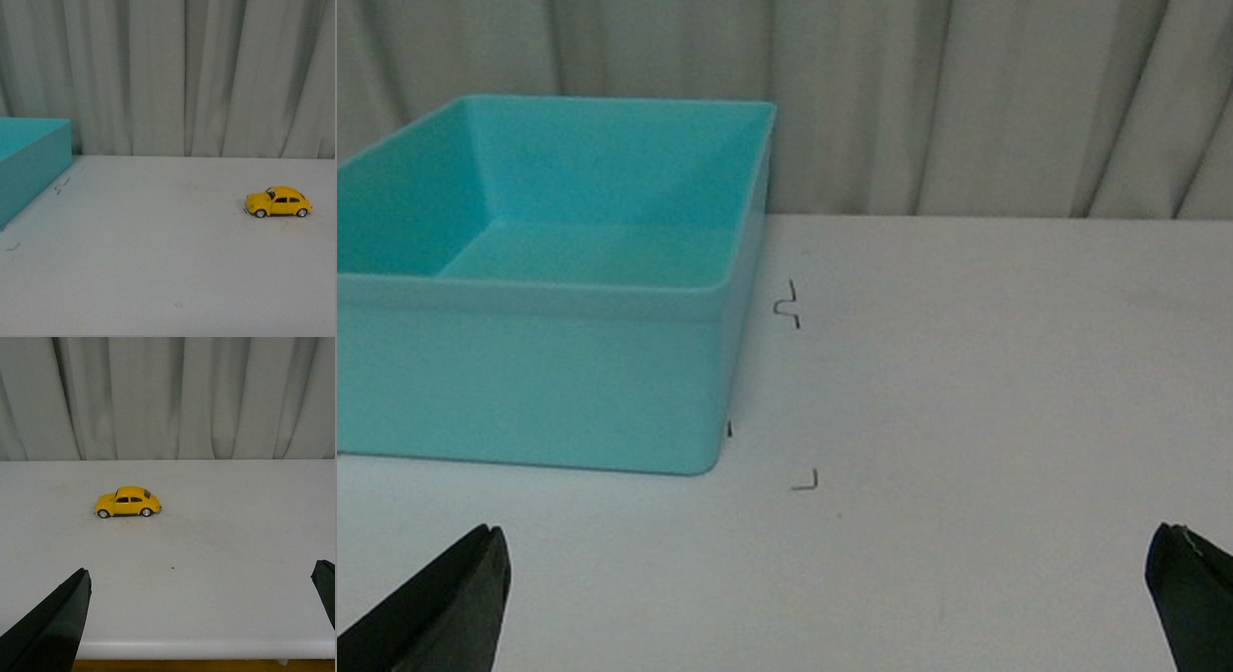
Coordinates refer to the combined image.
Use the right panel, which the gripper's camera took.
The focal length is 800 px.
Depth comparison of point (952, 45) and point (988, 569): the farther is point (952, 45).
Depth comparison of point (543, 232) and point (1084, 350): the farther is point (543, 232).
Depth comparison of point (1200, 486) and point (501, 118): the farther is point (501, 118).
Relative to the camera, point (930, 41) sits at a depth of 59 cm.
